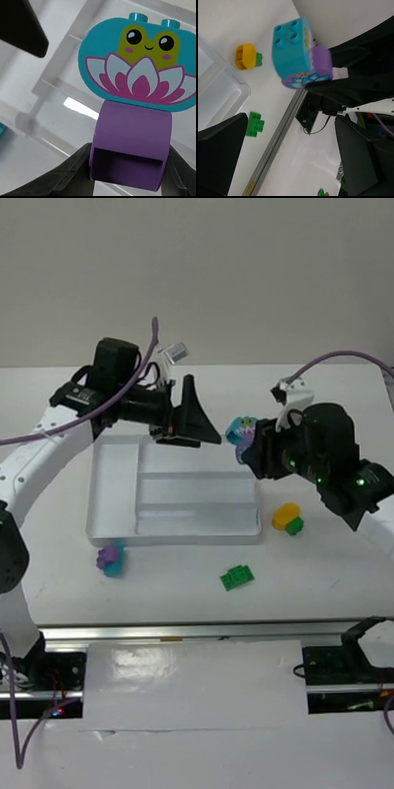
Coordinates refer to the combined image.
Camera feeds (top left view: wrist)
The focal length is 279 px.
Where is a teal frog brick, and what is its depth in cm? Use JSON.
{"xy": [146, 62], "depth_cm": 12.5}
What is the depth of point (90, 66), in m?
0.127
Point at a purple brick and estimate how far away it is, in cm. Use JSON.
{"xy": [130, 136], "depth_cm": 11.6}
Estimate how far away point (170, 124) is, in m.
0.123
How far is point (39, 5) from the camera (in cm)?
47.9
